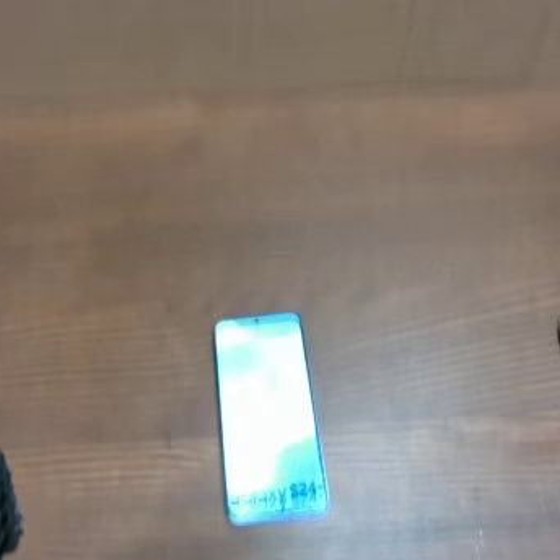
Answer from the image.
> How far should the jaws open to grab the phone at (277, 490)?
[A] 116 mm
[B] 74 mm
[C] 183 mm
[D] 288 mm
B
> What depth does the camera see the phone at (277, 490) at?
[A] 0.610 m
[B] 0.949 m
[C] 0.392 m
C
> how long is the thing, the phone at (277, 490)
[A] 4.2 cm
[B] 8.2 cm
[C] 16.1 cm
C
